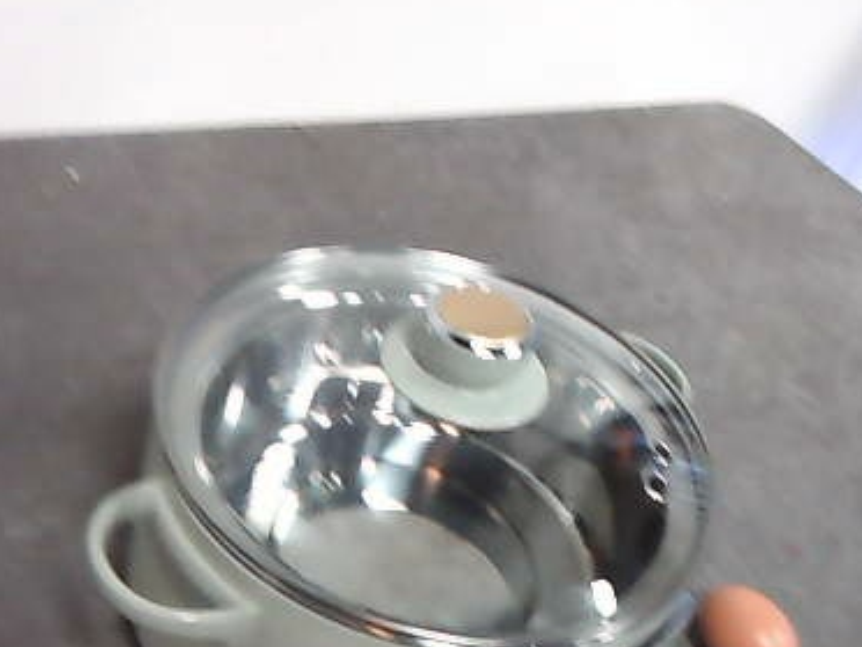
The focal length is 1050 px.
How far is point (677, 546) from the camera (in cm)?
45.0
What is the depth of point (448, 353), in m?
0.394
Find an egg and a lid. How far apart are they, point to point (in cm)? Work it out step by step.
Egg: pixel (749, 634), depth ≈ 54.7 cm
Lid: pixel (434, 453), depth ≈ 56.1 cm
Gap in the image plane ≈ 18.9 cm
Depth gap = 56.1 - 54.7 = 1.4 cm
Straight-line distance = sqrt(gap in the image plane^2 + depth gap^2) = sqrt(18.9^2 + 1.4^2) = 19.0 cm
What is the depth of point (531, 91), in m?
1.016
